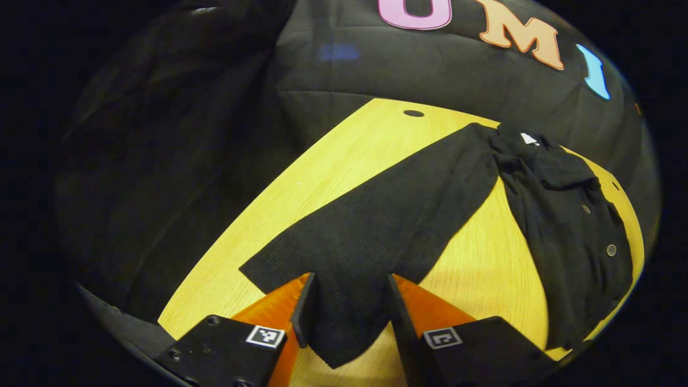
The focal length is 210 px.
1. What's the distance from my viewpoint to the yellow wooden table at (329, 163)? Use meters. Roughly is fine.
0.26 m.
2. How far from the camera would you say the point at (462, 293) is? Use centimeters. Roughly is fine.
12 cm.
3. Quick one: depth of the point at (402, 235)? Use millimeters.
164 mm.
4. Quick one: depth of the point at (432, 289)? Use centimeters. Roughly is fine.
13 cm.
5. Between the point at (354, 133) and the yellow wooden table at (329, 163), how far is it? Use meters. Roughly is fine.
0.12 m.
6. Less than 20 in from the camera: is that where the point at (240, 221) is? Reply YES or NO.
YES.
